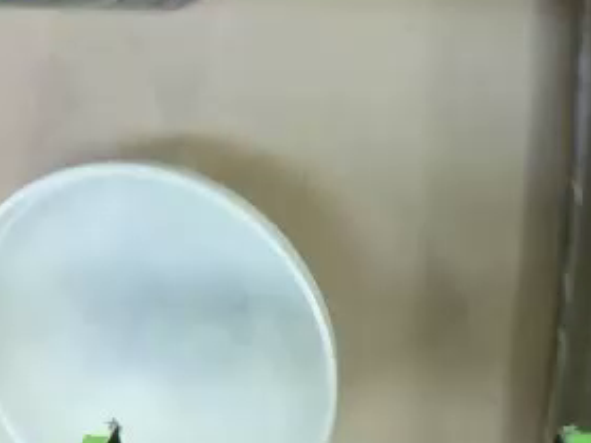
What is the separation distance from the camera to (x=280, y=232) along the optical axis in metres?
0.240

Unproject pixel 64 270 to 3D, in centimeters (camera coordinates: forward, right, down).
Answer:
(24.4, -7.6, 1.6)

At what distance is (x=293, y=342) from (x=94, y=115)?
0.318ft

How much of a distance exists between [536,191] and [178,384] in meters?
0.134

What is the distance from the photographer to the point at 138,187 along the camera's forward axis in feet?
0.769

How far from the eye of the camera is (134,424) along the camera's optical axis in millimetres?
260

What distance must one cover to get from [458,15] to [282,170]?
71mm

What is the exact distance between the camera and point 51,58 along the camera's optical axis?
238 mm

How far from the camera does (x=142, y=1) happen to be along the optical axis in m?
0.193

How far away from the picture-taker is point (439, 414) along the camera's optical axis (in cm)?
24.6

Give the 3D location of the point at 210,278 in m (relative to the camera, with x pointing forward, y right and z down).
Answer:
(0.246, -0.027, 0.018)

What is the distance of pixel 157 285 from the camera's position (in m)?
0.249

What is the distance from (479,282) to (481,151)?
41mm

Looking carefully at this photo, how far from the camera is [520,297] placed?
0.765 feet

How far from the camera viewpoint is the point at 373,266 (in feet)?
0.781

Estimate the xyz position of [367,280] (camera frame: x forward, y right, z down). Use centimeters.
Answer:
(23.9, 2.2, 1.9)

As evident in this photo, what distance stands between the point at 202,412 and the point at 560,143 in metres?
0.147

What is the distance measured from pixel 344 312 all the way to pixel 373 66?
77mm
